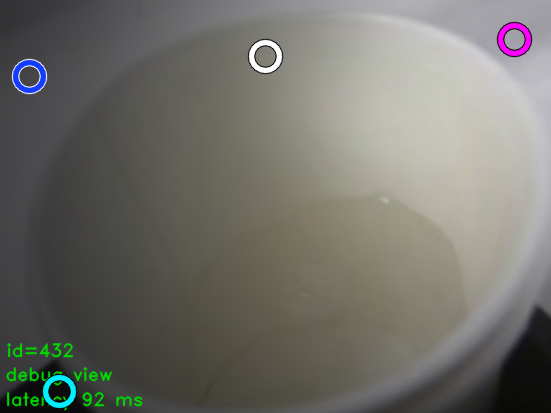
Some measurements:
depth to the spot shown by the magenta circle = 253 mm
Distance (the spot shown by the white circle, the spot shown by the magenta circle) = 173 mm
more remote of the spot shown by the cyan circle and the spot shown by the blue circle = The spot shown by the blue circle
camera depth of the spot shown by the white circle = 116 mm
